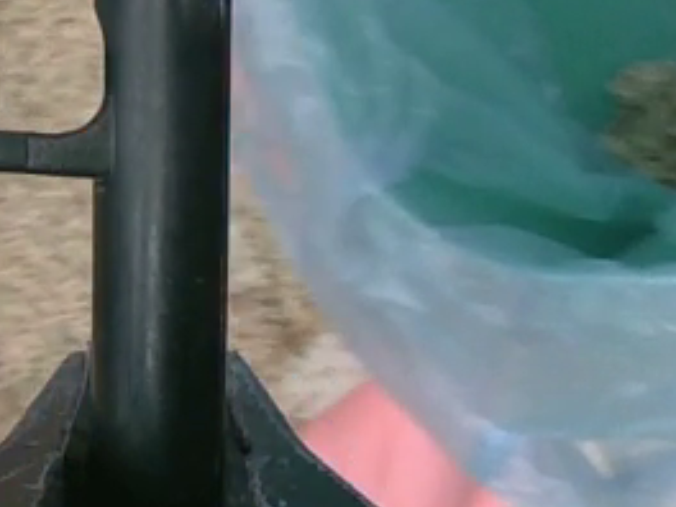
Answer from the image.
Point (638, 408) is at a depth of 23.7 cm.
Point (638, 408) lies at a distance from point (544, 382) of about 1.9 cm.
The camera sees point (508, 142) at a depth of 27.1 cm.
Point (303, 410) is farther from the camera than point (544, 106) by 18.0 cm.
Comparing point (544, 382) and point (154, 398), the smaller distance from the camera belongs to point (154, 398).
